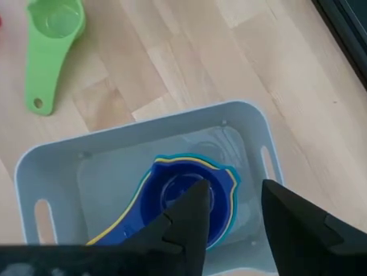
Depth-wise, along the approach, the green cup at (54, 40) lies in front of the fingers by 181 mm.
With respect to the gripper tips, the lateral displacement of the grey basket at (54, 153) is 142 mm left.
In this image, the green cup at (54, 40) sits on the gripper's left.
